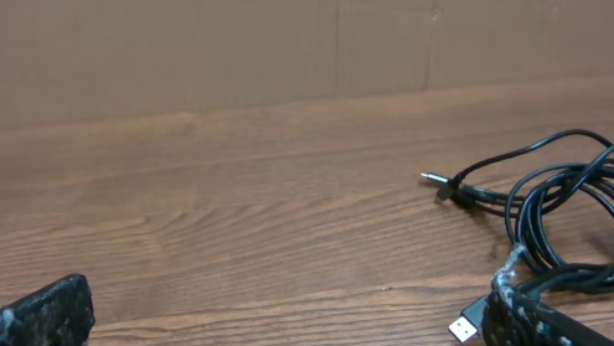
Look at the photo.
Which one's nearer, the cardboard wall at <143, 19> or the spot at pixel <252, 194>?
Pretty sure it's the spot at pixel <252, 194>.
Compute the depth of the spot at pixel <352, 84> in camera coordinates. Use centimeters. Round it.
I'd say 62 cm.
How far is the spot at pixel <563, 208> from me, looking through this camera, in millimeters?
Looks like 382 mm.
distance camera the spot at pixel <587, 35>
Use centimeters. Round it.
About 65 cm from the camera.
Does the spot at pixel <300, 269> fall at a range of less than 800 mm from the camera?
yep
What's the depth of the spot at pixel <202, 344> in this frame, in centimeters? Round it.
The spot at pixel <202, 344> sits about 27 cm away.
